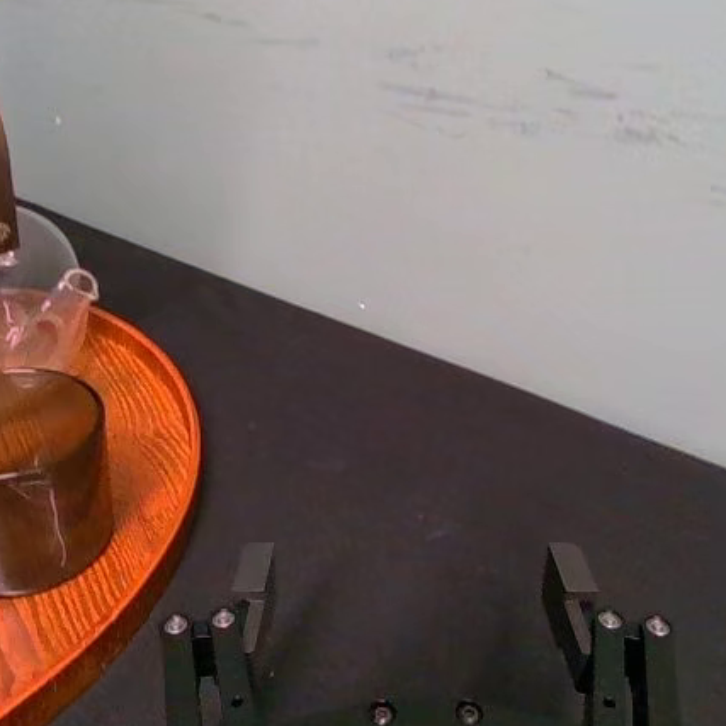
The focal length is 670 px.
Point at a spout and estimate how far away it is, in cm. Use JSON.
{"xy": [46, 339], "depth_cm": 30.3}
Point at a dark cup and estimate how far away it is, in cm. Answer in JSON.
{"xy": [4, 446], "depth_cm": 27.0}
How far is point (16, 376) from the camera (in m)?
0.262
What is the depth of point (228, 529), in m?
0.290
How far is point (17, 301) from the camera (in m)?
0.301
